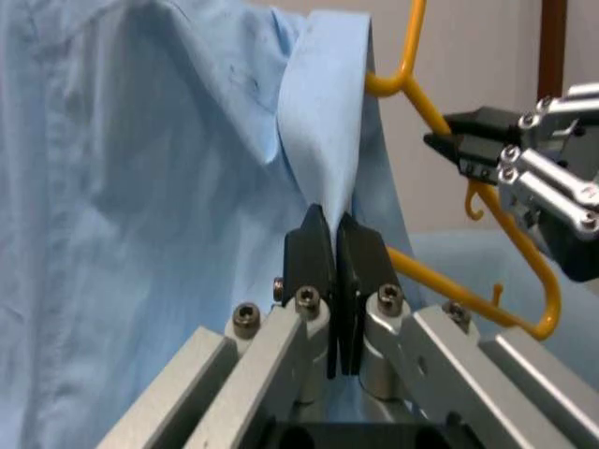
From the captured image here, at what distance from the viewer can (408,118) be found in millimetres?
802

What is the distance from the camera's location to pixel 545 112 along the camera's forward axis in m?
0.19

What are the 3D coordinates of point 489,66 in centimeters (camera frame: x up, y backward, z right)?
(32.5, -82.0, 52.9)

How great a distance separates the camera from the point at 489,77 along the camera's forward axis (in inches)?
32.39

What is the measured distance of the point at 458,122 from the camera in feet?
0.76

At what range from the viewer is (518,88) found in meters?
0.83

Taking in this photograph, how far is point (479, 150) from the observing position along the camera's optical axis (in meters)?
0.22

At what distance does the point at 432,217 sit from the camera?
0.84 metres

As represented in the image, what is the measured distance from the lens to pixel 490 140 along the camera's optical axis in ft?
0.72

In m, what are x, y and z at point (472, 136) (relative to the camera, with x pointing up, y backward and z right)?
(0.051, -0.228, 0.133)

